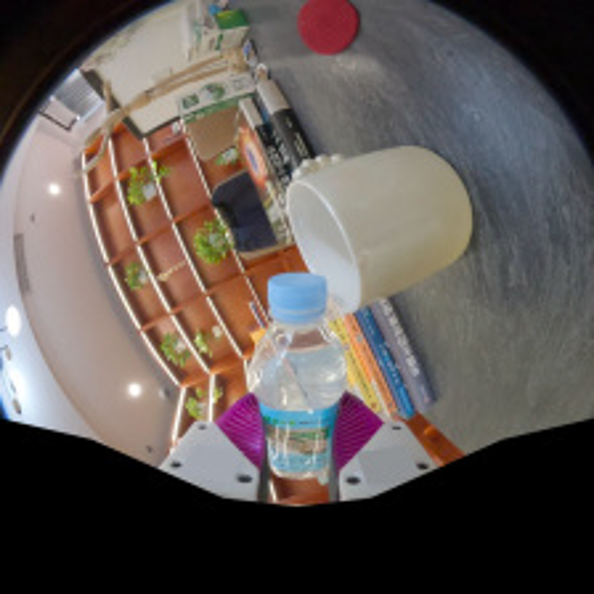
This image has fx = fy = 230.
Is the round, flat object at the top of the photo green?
No, it is red.
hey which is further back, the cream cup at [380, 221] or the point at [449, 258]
the point at [449, 258]
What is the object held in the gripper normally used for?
Holding drinking water.
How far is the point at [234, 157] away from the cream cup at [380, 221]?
about 2.35 metres
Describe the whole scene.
A gripper with purple fingers holds a clear plastic bottle with a blue cap, next to a cream-coloured cup on a grey surface. A round red object and several books are also on the surface. Behind them are brown shelves with green plants and a pale ceiling with lights, all seen tilted through a fisheye lens.
